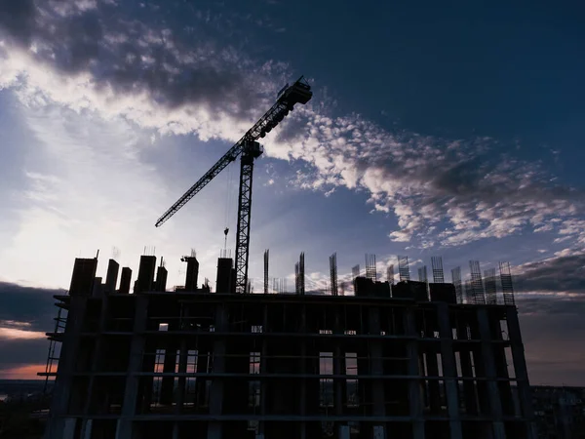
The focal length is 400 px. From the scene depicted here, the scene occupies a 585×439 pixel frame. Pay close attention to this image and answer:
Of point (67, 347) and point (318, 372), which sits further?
point (318, 372)

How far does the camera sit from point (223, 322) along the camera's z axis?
2755 centimetres

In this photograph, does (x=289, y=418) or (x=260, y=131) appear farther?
(x=260, y=131)

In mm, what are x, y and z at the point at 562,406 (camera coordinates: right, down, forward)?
(46372, 32116, 69625)

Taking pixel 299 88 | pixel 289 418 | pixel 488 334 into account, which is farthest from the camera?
pixel 299 88

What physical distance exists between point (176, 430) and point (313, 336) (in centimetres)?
1032

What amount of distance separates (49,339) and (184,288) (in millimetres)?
9815

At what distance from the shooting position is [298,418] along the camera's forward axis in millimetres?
25469

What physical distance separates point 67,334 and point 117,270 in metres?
5.51

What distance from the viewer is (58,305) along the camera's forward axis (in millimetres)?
28906

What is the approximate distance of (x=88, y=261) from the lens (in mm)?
28938

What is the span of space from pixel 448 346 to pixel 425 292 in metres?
4.32

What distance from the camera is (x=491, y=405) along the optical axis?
93.3 ft

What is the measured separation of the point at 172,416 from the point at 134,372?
147 inches

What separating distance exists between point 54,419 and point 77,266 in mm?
9773

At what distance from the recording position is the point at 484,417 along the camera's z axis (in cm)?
2802

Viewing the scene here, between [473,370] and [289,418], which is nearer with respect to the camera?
[289,418]

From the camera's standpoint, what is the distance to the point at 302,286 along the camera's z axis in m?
33.5

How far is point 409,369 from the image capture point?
2756 centimetres

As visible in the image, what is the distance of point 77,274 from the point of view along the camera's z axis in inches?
1129

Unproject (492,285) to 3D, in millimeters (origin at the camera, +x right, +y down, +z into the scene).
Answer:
(15995, 5254, 32312)

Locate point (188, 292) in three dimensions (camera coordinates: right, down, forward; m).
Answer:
(-7.13, 4.99, 27.80)

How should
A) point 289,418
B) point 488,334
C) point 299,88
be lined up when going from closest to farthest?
point 289,418
point 488,334
point 299,88
